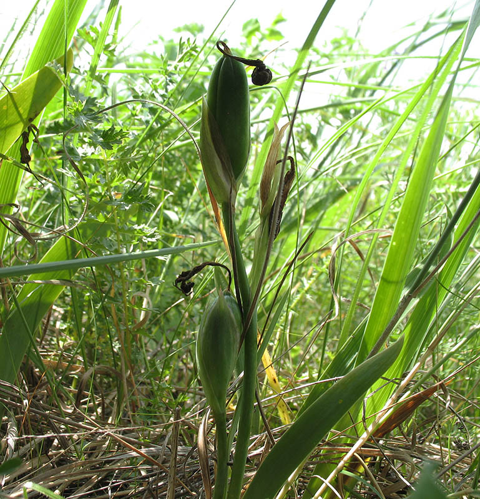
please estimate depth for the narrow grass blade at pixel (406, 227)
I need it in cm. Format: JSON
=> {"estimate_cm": 28}
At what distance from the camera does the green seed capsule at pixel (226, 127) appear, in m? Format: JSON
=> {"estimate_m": 0.25}
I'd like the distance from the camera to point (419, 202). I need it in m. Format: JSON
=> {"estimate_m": 0.27}
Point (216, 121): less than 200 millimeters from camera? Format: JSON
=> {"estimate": false}
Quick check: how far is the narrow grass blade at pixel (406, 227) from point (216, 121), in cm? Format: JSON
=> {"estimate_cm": 8}
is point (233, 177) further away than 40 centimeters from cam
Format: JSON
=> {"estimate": false}
